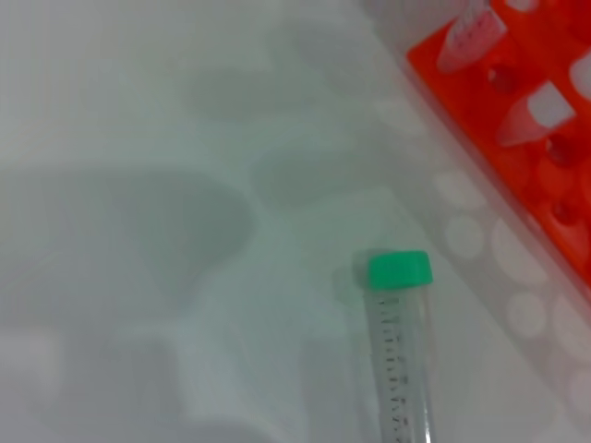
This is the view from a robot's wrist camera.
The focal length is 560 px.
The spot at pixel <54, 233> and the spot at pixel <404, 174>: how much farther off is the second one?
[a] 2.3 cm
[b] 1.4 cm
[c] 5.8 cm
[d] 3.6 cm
[d]

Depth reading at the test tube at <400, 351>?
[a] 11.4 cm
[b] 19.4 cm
[b]

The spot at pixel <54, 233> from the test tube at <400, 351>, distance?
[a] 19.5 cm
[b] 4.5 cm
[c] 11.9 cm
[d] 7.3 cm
[c]

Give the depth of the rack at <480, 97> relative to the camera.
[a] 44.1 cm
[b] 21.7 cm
[b]

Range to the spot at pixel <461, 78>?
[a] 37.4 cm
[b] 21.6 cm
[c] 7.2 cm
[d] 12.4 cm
[b]

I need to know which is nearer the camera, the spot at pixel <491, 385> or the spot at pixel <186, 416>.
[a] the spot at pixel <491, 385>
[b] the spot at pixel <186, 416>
[b]

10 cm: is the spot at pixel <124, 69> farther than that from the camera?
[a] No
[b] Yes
[b]

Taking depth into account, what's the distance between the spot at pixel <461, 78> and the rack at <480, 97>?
1.0 cm

